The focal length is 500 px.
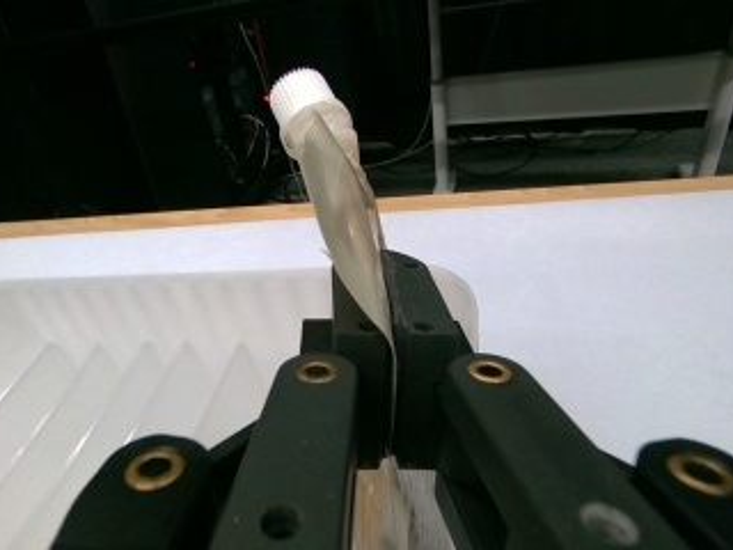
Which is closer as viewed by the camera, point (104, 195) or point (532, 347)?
point (532, 347)

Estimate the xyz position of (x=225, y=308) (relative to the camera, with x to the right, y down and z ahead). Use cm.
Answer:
(-5.9, 1.4, 20.3)

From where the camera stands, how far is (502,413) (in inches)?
2.51

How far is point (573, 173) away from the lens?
177.0 cm

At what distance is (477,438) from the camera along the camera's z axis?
0.063 m

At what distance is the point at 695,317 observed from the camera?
26.7 cm

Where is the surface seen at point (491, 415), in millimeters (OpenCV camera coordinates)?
(15, 18, 63)

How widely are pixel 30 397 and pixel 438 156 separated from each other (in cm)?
156.2

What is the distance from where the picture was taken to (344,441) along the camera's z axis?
0.193 feet

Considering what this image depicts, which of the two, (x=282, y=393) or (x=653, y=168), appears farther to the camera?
(x=653, y=168)

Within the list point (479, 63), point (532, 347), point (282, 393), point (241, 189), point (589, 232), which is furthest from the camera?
point (241, 189)

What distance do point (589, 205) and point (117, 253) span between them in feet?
1.225

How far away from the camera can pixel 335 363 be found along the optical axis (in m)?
0.075

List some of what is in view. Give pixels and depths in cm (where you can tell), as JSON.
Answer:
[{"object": "tube", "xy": [351, 223]}, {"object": "bin", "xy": [30, 370], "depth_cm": 21.1}]

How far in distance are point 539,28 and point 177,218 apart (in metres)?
1.484

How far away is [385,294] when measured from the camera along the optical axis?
93 mm

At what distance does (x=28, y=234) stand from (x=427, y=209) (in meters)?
0.408

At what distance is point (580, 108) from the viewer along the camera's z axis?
1.588m
